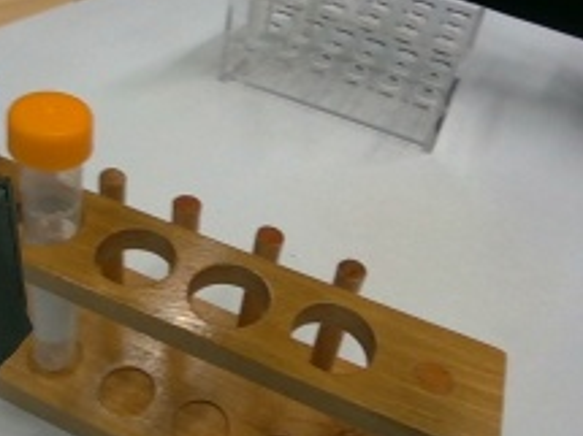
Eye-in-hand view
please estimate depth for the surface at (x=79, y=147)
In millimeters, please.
145 mm.
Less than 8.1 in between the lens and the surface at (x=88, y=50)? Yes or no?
No.
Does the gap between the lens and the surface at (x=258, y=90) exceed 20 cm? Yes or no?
Yes.
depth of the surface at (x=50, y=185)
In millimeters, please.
149 mm.
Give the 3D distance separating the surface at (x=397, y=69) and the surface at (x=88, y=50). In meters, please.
0.220 m.
